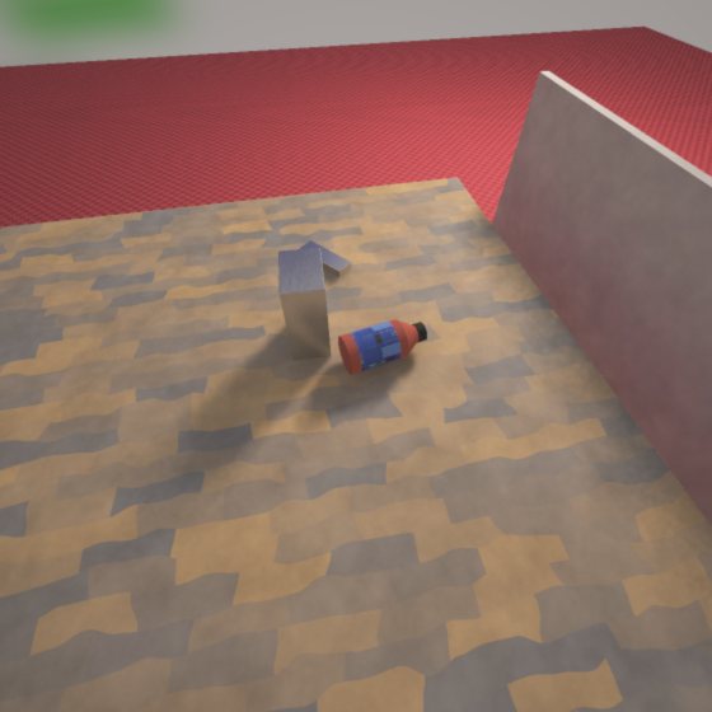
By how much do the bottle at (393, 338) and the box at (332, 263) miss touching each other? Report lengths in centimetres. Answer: 17
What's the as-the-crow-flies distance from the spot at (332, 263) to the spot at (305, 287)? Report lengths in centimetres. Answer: 24
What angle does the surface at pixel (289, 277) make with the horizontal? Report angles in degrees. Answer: 0
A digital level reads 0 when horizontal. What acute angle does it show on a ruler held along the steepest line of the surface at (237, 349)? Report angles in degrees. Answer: 0
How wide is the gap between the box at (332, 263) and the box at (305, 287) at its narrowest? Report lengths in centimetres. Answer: 10
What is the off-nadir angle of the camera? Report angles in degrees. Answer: 38
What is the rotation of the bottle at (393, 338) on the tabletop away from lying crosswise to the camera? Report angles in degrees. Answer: 22
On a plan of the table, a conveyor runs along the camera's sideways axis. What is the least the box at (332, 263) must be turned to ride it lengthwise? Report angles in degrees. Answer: 40
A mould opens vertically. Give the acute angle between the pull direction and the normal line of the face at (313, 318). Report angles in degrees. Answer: 90
